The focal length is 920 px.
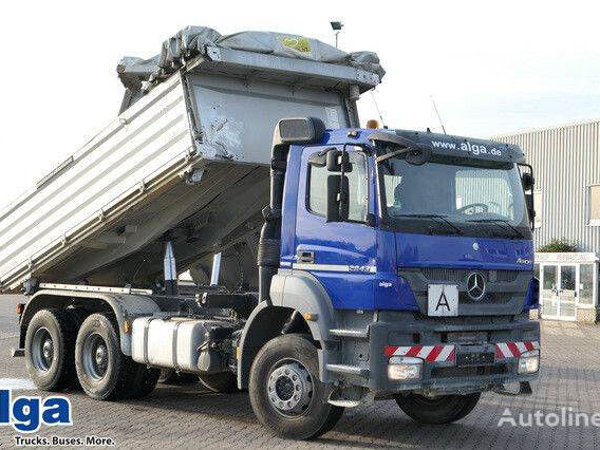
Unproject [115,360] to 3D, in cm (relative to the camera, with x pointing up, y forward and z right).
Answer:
(-154, 1043, -209)

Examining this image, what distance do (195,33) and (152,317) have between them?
3.20 metres

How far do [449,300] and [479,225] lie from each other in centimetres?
78

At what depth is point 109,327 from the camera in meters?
10.6

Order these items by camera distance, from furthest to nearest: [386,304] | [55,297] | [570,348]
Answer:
[570,348], [55,297], [386,304]

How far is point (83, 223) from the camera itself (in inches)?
429

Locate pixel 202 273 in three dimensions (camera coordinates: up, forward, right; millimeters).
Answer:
(-640, 12243, -1301)

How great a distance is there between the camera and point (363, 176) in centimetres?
810

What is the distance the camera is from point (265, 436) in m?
8.69

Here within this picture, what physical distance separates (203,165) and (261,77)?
127cm

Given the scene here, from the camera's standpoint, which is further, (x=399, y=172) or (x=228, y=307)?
(x=228, y=307)

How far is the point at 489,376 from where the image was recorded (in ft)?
27.3

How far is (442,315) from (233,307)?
8.72 feet

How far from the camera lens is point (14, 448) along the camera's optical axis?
7908 millimetres

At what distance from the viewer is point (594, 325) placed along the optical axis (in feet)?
97.4

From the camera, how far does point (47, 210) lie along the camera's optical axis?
11.5m

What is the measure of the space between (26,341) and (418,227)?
6014 millimetres

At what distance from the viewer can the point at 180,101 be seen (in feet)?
31.3

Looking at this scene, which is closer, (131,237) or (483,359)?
(483,359)

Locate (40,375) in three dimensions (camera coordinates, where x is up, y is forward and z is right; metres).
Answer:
(-1.88, 11.47, -3.24)

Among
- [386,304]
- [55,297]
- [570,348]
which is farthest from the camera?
[570,348]

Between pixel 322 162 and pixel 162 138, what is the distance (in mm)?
2230

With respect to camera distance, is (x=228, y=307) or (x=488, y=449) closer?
(x=488, y=449)
